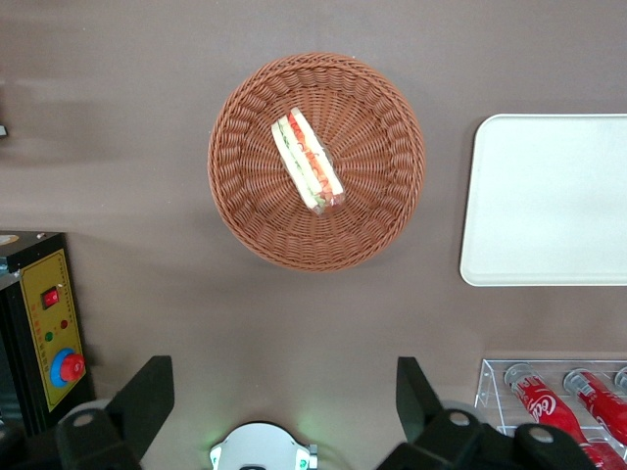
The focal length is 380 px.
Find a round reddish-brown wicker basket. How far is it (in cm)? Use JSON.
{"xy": [383, 211], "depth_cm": 55.7}
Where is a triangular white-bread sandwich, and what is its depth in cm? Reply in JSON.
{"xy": [309, 161], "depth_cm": 46.6}
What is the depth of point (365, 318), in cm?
64.0
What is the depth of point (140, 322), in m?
0.644
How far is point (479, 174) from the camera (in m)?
0.564
